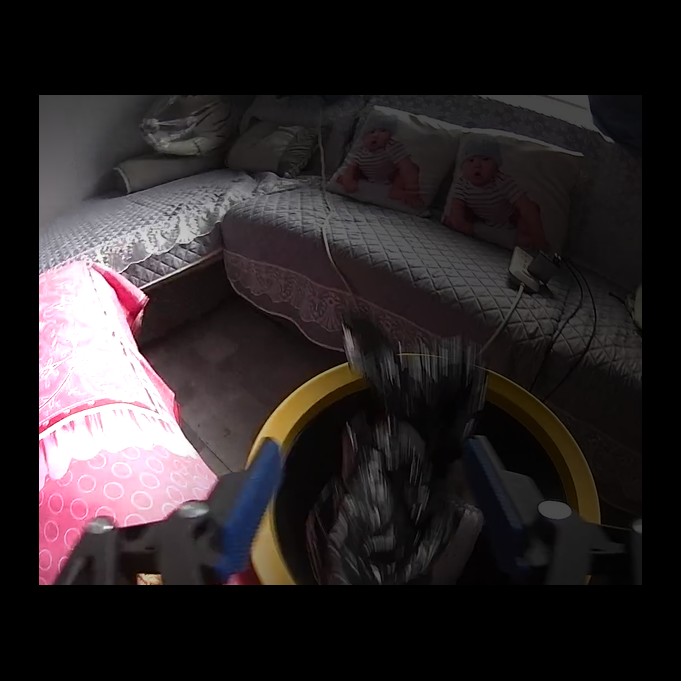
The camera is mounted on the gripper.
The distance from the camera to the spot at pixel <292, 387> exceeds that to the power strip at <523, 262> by 29.1 centimeters.
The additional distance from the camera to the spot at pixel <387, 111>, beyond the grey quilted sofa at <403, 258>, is 34.6 centimeters.
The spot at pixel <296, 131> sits 132.3 centimeters from the camera.
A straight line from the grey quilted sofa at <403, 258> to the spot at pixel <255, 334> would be 65.8 centimeters long.
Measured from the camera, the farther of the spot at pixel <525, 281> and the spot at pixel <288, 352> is the spot at pixel <288, 352>.
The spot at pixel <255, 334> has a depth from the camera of 118.2 centimeters.
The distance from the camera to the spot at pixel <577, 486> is 20.7 centimeters.
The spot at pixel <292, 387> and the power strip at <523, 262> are 71.8 centimeters apart.
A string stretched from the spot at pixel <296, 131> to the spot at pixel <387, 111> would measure 46.2 centimeters.
